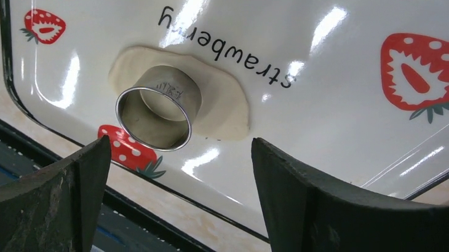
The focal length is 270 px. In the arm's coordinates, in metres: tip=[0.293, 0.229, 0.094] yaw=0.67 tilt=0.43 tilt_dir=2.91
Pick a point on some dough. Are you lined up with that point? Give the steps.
Dough: at (227, 111)
Spot straight below the gripper: (207, 87)
Offset right in the picture ≈ 0.017 m
Offset up in the picture ≈ -0.020 m
Picture right, in the arm's axes = (cos(yaw), sin(yaw)) = (cos(0.67), sin(0.67)) = (0.784, 0.621)
Picture up, in the arm's axes = (-sin(yaw), cos(yaw)) = (-0.621, 0.784)
Move = offset right * picture right + offset up * picture up = 0.017 * (0.784, 0.621) + (-0.020) * (-0.621, 0.784) = (0.026, -0.005) m
New position = tip + move = (0.293, 0.229) + (0.026, -0.005) = (0.319, 0.224) m
Length of the move = sqrt(0.026^2 + (-0.005)^2) = 0.026 m
Lined up (within 0.02 m)? 0.026 >= 0.02, so no
